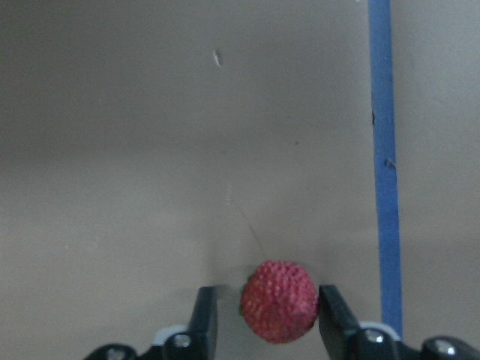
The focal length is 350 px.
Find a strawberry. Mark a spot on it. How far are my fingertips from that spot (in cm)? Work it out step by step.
Where the fingertips would meet: at (267, 306), depth: about 16.0 cm
Strawberry: at (279, 301), depth: about 12.9 cm
Ahead = object depth - fingertip depth = 12.9 - 16.0 = -3.1 cm
Right of the fingertips: about 0.2 cm
Down from the fingertips: about -1.3 cm
Total distance = sqrt(ahead^2 + right^2 + down^2) = sqrt((-3.1)^2 + 0.2^2 + (-1.3)^2) = 3.4 cm
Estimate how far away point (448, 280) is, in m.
0.166
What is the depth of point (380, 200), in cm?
16.1
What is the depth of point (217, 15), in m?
0.150
